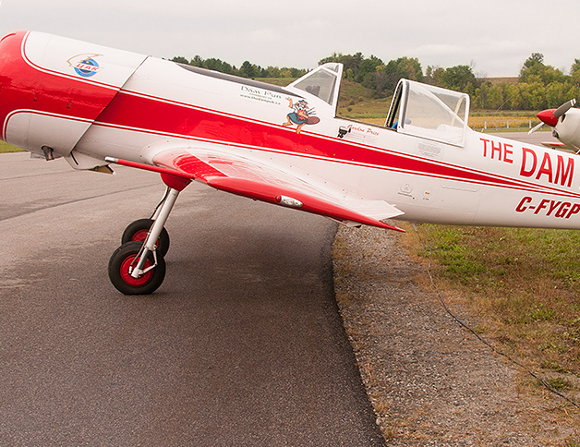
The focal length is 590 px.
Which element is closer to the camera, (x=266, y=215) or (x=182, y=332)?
(x=182, y=332)

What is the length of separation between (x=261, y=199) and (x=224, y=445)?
2.13 meters

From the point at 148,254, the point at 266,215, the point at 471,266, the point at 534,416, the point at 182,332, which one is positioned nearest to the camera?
the point at 534,416

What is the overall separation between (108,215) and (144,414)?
311 inches

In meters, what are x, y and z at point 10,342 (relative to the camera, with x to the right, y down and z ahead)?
(-2.26, 0.95, 5.14)

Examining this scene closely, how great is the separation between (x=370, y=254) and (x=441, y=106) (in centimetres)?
272

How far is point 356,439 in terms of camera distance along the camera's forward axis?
3572 mm

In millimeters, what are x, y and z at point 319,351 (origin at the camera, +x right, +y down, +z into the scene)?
(250, 1048, 4955)

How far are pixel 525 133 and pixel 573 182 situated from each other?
145ft

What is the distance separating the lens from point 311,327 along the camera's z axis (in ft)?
18.2

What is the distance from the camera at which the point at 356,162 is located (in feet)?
22.0

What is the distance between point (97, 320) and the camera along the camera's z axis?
18.6 feet

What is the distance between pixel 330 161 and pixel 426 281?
193 centimetres

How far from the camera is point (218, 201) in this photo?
44.2ft

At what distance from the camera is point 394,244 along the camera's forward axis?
374 inches

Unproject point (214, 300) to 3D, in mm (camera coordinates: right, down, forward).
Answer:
(-764, 789, 6298)

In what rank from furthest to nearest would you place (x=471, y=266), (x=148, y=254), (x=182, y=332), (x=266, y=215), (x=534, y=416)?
1. (x=266, y=215)
2. (x=471, y=266)
3. (x=148, y=254)
4. (x=182, y=332)
5. (x=534, y=416)

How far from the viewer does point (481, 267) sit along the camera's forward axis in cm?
770

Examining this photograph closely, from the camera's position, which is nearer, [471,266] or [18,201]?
[471,266]

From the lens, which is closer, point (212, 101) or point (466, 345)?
point (466, 345)

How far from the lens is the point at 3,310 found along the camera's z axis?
593 cm

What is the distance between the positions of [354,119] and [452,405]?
3.76 metres

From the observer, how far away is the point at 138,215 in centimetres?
1122
